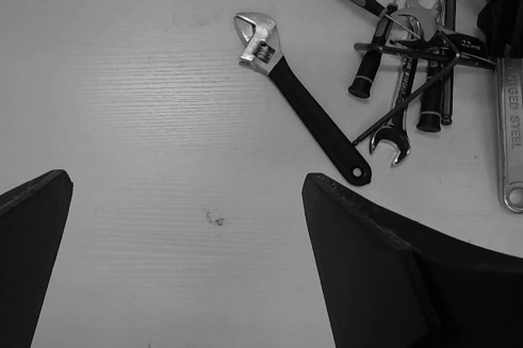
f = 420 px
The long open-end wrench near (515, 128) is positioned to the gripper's right.
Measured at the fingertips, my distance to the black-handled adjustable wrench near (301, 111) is 9.4 inches.
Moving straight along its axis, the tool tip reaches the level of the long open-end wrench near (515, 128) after 6.0 inches.
